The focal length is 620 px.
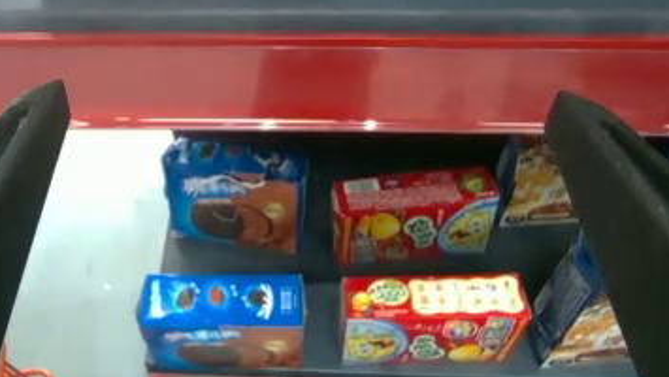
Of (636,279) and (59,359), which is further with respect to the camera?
(59,359)

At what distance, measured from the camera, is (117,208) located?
1.145 m

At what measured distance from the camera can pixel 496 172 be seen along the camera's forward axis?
588 mm

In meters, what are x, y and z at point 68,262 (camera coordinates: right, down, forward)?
(-0.479, 0.135, 1.074)

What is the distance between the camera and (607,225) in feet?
0.368

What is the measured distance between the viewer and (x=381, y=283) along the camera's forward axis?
0.499 meters

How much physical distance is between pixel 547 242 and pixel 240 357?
1.026 ft

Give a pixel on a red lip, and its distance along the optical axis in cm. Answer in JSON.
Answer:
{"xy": [411, 80], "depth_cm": 23.7}

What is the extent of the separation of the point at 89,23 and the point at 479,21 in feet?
0.489

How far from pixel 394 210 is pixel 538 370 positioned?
0.173 m

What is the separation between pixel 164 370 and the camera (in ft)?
1.695

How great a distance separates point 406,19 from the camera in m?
0.234

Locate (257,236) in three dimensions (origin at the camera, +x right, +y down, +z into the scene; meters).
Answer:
(-0.074, 0.045, 0.581)

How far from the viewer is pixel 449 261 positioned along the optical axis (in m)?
0.598

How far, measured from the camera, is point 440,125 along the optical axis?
0.251 metres

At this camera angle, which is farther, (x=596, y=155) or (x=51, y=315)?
(x=51, y=315)

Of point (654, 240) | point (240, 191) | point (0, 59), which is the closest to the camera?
point (654, 240)

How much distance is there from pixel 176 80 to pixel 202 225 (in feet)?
1.182
